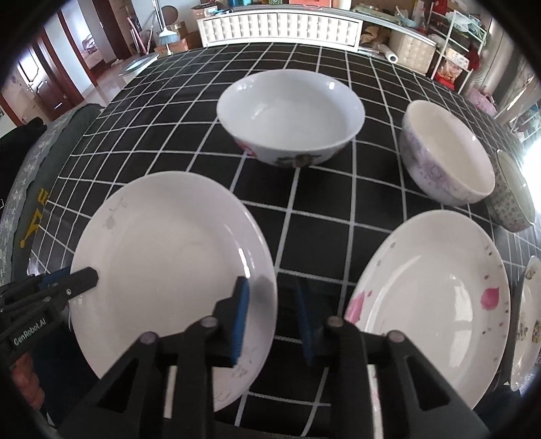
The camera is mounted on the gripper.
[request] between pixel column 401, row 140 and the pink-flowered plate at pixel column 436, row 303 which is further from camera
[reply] Pixel column 401, row 140.
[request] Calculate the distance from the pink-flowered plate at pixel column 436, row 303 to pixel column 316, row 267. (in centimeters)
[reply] 10.6 cm.
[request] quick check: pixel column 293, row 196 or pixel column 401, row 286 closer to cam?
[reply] Pixel column 401, row 286.
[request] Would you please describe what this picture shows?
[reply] A gripper reaches over a table with a black and white checked covering, holding a white plate near several other white plates and bowls, some with pink floral decoration.
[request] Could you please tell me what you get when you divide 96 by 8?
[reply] Dividing 96 by 8 gives 12.
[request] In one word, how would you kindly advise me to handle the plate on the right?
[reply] Gently
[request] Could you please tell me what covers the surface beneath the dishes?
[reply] A black cloth with white grid lines
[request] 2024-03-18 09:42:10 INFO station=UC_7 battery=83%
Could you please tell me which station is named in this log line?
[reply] Station UC_7
